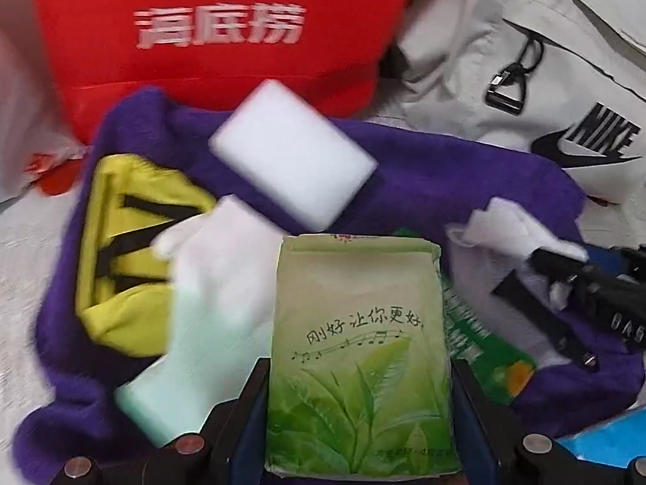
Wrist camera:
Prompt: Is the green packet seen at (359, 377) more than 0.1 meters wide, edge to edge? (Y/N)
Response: N

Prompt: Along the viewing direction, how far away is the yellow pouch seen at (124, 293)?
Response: Depth: 15.1 centimeters.

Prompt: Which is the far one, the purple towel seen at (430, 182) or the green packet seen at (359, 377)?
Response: I'd go with the purple towel.

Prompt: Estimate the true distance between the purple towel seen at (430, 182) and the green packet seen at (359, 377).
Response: My estimate is 20.5 centimeters.

